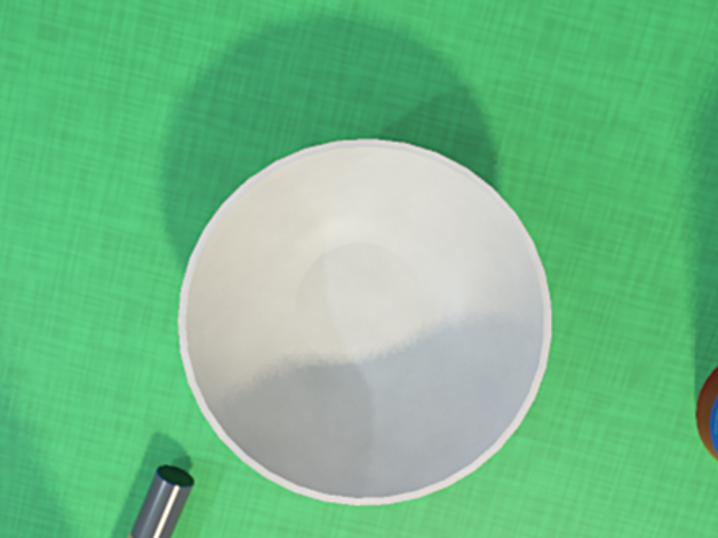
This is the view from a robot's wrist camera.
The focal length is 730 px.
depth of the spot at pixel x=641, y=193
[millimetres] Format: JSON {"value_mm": 366}
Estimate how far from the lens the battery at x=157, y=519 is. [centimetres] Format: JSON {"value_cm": 35.8}
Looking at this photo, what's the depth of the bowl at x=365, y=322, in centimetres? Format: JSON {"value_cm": 36.6}
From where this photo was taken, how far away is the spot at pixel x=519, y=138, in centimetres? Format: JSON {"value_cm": 36.0}
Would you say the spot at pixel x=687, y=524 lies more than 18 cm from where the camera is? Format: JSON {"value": true}
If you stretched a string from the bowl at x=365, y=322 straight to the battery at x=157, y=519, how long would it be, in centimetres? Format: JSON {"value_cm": 14.3}
